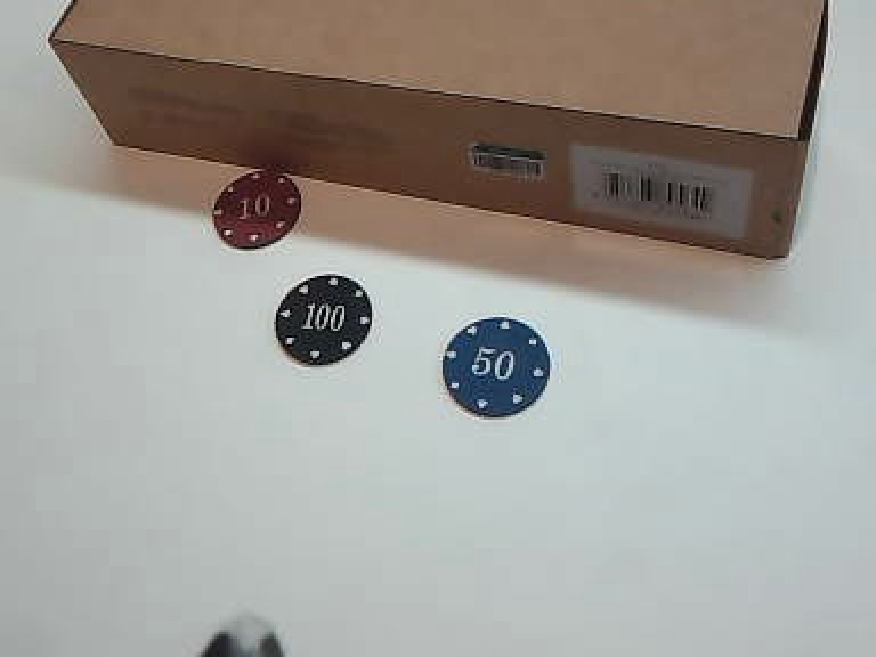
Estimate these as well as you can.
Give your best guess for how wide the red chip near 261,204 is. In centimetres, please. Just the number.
3.8
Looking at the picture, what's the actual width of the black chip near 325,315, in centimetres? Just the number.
3.7
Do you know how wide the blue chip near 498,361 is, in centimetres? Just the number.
3.7
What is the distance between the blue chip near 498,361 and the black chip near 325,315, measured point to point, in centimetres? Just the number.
7.0
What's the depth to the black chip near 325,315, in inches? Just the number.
15.8
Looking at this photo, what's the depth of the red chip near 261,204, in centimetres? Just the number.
43.9
